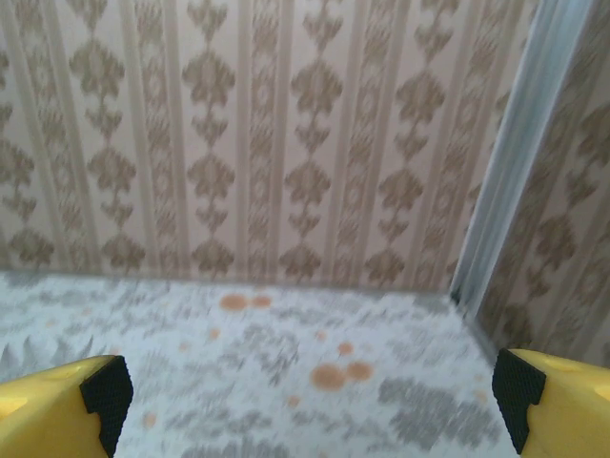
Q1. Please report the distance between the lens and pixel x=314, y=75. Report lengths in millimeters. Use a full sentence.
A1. In camera coordinates, pixel x=314, y=75 has a depth of 488 millimeters.

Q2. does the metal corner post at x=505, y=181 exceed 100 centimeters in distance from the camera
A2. No.

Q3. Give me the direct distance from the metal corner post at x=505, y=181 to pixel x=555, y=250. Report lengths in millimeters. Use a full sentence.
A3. Taking depth into account, the metal corner post at x=505, y=181 and pixel x=555, y=250 are 127 millimeters apart.

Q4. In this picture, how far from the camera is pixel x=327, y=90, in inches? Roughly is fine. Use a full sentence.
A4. The distance between the lens and pixel x=327, y=90 is 20 inches.

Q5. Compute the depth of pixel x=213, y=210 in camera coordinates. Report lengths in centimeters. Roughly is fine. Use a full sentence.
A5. The z-distance from the camera to pixel x=213, y=210 is 57 centimeters.

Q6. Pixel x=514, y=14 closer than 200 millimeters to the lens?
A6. No.

